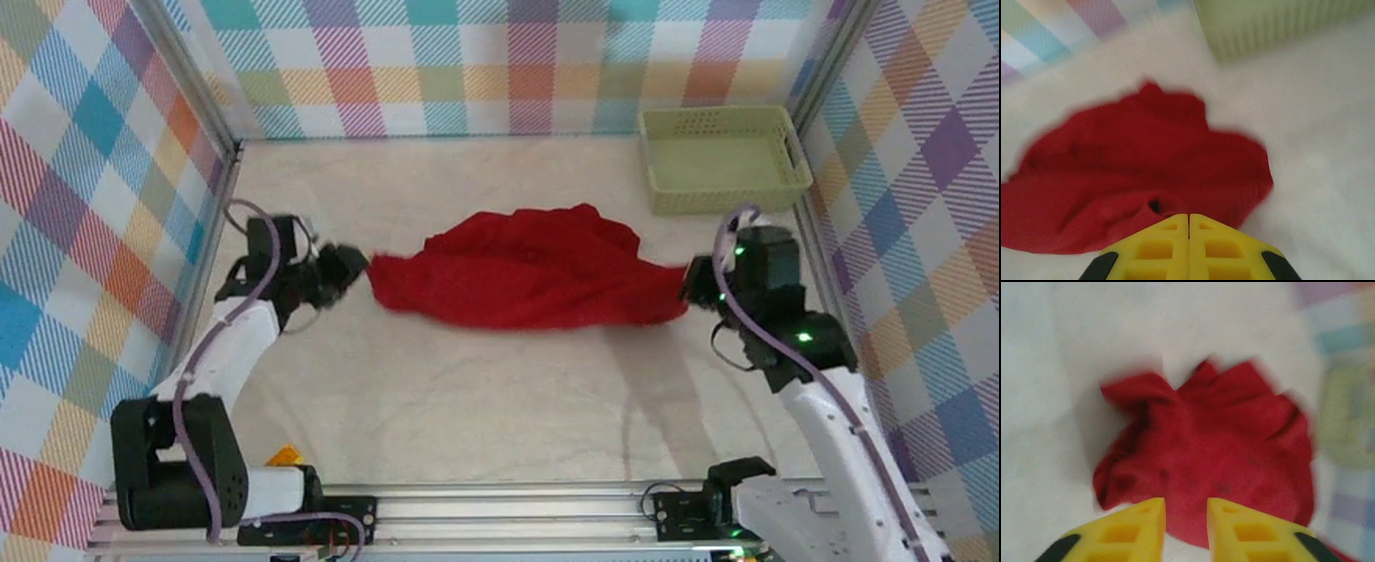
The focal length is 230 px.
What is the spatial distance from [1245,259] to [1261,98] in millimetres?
320

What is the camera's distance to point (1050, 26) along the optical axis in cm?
53.4

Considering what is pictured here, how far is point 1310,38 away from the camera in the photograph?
357 millimetres

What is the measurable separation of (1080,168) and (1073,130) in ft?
0.227

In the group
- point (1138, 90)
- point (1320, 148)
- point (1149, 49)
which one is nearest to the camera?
point (1320, 148)

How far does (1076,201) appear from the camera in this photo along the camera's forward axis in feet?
1.140

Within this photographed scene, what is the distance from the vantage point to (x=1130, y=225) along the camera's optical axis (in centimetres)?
31.0

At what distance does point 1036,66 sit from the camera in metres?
0.628

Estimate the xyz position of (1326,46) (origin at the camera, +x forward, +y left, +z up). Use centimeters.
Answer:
(34.2, -21.2, 14.3)

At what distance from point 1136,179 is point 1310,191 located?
0.766ft

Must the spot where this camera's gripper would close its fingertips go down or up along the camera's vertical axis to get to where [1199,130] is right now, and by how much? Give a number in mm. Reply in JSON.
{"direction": "up", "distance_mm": 50}

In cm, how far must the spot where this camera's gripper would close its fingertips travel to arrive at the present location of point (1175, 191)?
22.4

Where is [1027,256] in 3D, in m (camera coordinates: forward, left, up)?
(0.393, 0.273, -0.199)

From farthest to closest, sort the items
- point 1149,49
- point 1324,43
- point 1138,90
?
point 1149,49 > point 1138,90 > point 1324,43

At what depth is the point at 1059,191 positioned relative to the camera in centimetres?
35.7

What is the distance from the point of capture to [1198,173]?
0.320 m

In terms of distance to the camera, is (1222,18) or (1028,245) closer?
(1028,245)

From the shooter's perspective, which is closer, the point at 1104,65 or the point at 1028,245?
the point at 1028,245

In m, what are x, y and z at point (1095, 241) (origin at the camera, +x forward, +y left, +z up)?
(0.331, 0.131, -0.147)

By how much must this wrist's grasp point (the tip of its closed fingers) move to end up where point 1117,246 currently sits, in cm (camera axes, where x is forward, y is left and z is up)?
(-2.5, 2.2, 0.4)

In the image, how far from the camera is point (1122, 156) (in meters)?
0.363

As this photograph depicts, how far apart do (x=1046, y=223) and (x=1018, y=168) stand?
0.433 feet

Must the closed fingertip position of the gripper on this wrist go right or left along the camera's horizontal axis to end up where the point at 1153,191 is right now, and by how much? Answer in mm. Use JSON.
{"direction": "left", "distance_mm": 46}

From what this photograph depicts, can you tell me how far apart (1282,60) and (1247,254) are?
0.364 metres

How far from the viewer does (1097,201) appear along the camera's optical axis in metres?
0.338

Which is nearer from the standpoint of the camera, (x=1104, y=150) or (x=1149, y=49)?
(x=1104, y=150)

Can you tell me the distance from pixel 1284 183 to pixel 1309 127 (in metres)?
0.085
